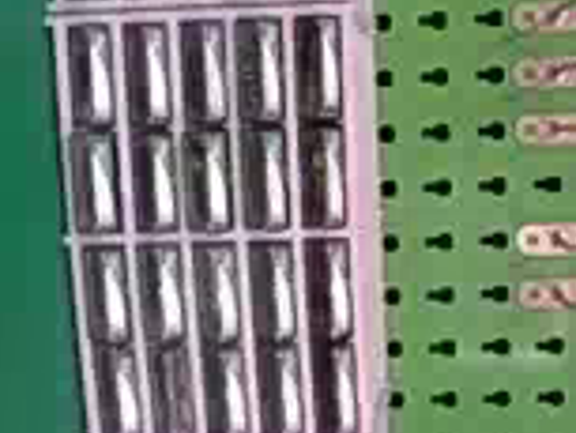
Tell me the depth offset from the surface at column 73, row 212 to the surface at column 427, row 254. ~9.8 centimetres
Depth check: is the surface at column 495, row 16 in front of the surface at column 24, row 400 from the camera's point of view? no
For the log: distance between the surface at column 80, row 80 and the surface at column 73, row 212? ~9.6 centimetres
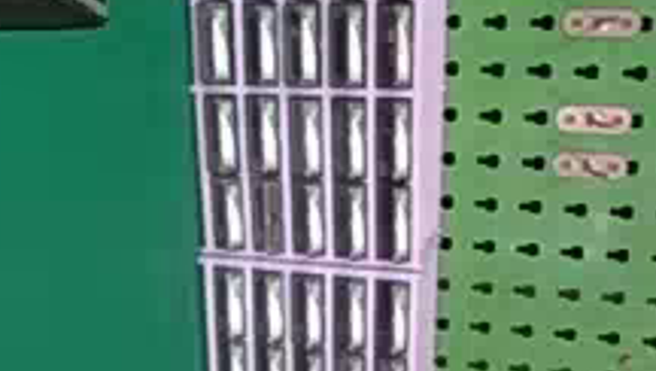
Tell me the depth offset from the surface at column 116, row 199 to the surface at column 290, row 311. ~9.7 centimetres
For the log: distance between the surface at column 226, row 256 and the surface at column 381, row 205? ~16.6 centimetres
